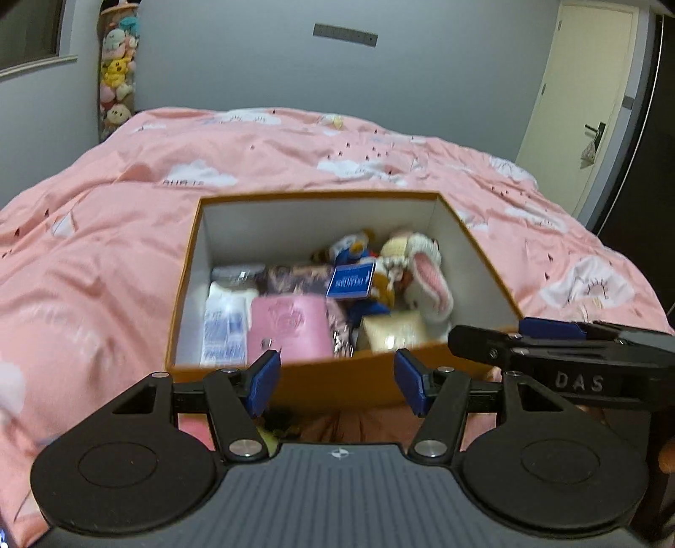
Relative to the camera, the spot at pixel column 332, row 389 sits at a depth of 236 mm.
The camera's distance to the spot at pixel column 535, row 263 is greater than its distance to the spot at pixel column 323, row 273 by 92 mm.
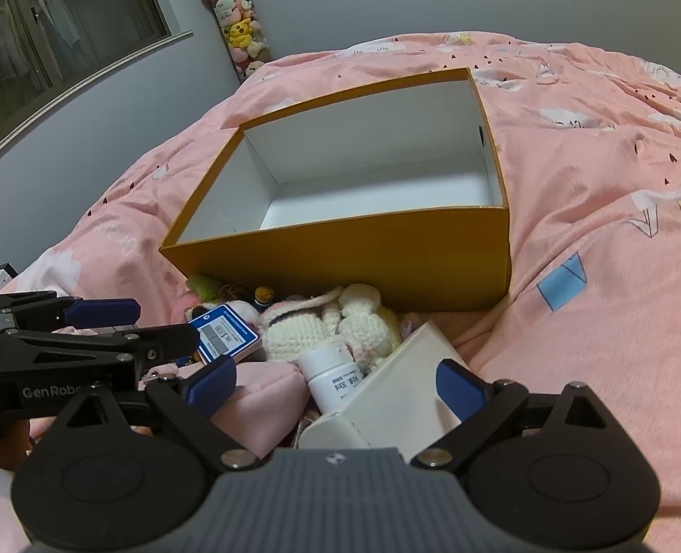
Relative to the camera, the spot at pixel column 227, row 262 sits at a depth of 280 mm.
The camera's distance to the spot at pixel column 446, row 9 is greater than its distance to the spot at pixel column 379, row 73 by 852 mm.
